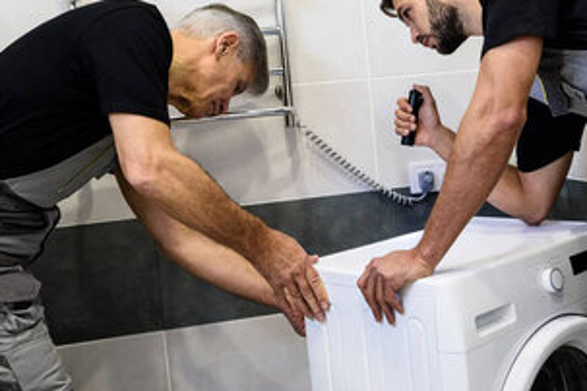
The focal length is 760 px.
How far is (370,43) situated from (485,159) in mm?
998

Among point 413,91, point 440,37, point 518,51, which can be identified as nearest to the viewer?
point 518,51

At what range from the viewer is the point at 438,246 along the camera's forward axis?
1458 mm

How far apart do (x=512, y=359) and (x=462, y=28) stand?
724mm

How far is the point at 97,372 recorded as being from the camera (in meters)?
2.27

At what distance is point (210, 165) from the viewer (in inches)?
88.9

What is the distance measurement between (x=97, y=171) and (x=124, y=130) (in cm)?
37

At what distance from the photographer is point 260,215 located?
2287 millimetres

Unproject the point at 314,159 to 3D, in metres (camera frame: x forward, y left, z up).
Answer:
(2.31, -0.07, 0.11)

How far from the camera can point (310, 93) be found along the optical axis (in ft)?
7.50

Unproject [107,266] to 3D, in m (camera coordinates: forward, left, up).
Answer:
(2.24, 0.52, -0.20)

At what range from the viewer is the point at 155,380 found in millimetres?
2300

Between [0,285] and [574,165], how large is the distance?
1.52 metres

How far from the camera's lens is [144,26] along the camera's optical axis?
1.58m

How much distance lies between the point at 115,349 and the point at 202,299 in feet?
0.92

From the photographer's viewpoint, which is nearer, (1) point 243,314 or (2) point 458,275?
(2) point 458,275

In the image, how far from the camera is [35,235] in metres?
1.80

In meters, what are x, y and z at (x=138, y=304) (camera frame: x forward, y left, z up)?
(2.26, 0.44, -0.31)

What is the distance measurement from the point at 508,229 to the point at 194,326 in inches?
38.4

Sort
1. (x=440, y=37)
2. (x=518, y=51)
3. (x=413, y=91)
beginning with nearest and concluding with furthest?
(x=518, y=51), (x=440, y=37), (x=413, y=91)

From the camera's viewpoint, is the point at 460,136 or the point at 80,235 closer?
the point at 460,136

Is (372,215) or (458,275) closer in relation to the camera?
(458,275)

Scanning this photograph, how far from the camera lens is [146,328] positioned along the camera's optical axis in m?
2.28
